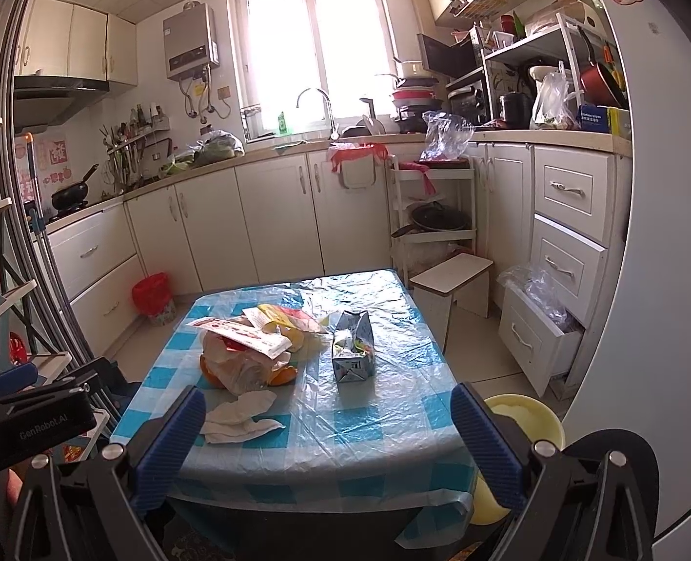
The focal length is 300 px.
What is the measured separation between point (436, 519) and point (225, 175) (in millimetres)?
1572

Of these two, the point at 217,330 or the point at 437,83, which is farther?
the point at 437,83

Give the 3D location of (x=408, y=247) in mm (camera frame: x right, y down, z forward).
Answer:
(288, -153, 1343)

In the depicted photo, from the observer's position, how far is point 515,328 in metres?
0.84

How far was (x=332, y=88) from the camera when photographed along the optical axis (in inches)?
66.58

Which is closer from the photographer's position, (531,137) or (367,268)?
(531,137)

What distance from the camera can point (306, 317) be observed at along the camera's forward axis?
0.54 meters

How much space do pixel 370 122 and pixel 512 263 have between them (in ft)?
3.37

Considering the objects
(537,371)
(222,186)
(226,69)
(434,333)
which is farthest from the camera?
(226,69)

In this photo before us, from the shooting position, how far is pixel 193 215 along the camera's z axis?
1.46 m

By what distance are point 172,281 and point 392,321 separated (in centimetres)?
155.5

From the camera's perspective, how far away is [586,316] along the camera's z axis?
1.933 ft

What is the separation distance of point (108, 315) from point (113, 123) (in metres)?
1.53

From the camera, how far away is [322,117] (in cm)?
178.1

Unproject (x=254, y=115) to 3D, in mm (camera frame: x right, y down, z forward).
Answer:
(-612, -1164, 1802)

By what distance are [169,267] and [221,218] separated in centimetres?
45.9

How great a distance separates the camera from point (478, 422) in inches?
3.32

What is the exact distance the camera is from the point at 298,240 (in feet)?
5.05

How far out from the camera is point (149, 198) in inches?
54.75

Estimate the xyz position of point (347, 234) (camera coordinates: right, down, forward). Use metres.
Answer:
(0.014, -0.235, 1.532)

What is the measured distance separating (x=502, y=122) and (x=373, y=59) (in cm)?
111.6

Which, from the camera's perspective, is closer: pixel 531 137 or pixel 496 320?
pixel 531 137

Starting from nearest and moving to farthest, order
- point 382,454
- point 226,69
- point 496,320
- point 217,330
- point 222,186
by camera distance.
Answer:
point 382,454, point 217,330, point 496,320, point 222,186, point 226,69
